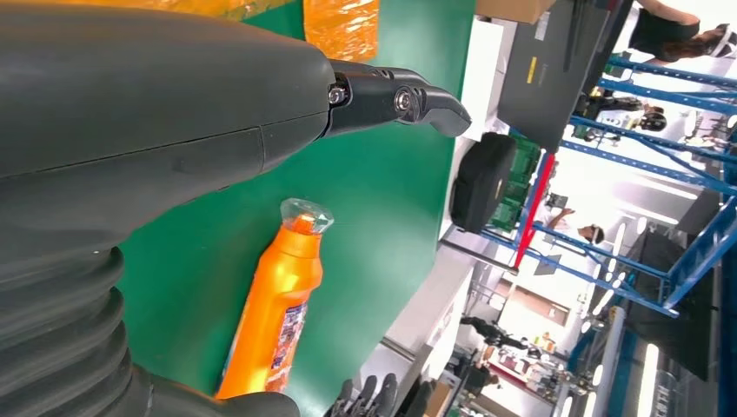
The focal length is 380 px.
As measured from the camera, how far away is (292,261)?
41.8cm

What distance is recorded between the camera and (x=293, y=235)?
42.0 centimetres
